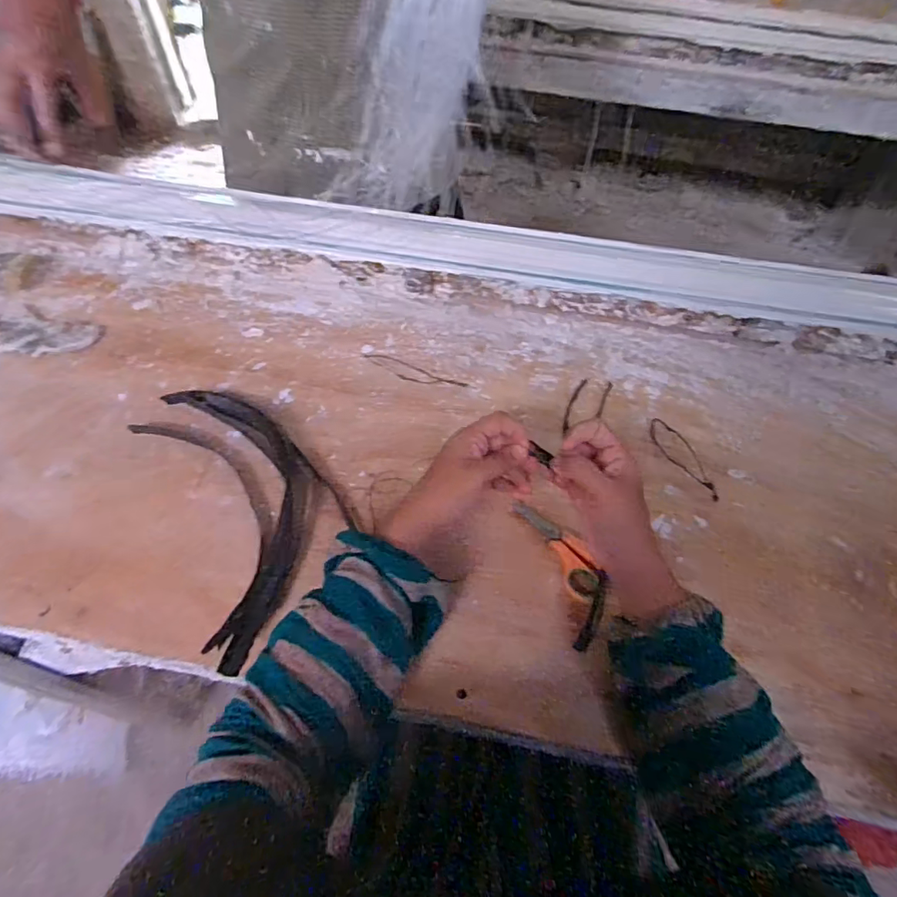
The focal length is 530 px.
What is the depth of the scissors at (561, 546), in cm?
49.1
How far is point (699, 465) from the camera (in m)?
0.550
